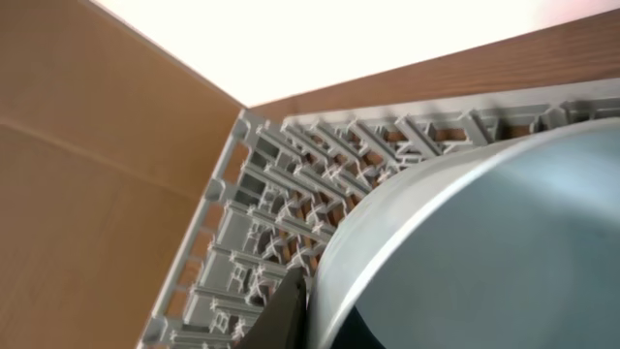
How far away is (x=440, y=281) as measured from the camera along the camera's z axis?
0.116 meters

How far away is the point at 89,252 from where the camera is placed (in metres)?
0.481

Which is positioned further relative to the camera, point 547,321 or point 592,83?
point 592,83

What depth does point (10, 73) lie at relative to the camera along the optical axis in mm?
418

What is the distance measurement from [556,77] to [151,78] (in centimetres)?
57.2

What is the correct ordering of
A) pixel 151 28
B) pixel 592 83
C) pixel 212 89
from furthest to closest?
pixel 212 89
pixel 151 28
pixel 592 83

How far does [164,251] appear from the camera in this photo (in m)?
0.557

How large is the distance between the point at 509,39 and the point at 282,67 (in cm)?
31.4

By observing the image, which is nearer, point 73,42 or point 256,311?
point 256,311

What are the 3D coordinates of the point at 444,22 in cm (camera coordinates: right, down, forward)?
(14.3, -16.5, 33.9)

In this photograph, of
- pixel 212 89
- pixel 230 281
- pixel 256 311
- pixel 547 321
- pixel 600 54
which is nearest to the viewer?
pixel 547 321

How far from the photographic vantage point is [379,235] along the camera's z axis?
0.069 meters

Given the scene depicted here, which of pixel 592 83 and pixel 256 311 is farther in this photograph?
pixel 256 311

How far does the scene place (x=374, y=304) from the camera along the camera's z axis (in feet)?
0.351

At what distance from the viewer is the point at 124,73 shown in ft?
1.691

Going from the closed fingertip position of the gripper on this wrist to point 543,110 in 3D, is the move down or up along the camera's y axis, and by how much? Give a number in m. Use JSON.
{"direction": "up", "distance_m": 0.087}

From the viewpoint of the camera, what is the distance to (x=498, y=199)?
0.109 meters

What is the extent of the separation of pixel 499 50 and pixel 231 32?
1.169 feet

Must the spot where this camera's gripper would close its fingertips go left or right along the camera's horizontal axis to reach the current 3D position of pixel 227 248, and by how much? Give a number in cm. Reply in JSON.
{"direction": "left", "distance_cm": 10.9}

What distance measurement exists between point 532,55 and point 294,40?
28.3 centimetres

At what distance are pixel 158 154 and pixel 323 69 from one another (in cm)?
32.2

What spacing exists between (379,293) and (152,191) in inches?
20.89

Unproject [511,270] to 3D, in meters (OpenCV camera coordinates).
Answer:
(0.075, 0.036, 0.118)

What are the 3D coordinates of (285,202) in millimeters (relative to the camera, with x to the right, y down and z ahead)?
(-39, 39, 452)

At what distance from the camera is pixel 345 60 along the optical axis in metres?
0.447

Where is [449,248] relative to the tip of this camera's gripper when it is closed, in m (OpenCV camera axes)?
(0.050, -0.007, 0.018)

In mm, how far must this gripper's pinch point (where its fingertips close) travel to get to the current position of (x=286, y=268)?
297
